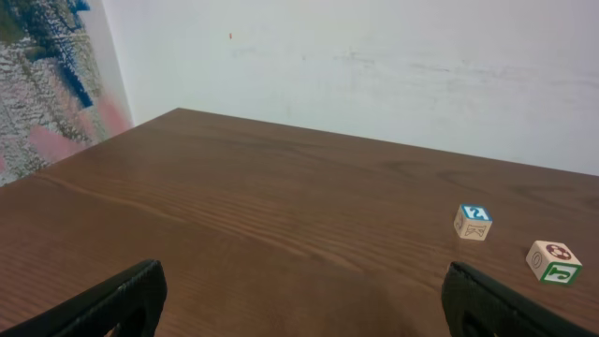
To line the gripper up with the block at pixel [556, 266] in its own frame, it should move 25.5 cm to the right and 14.7 cm down.
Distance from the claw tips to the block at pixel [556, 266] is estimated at 33.4 cm.
